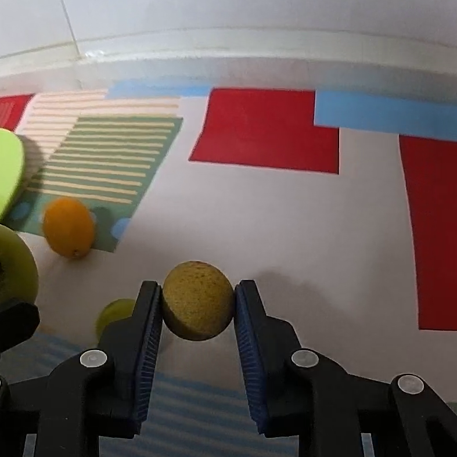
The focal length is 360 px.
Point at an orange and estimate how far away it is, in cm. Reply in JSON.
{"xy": [68, 220], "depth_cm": 19.4}
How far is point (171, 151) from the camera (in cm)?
26.6
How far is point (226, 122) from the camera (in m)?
0.273
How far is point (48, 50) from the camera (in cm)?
34.4
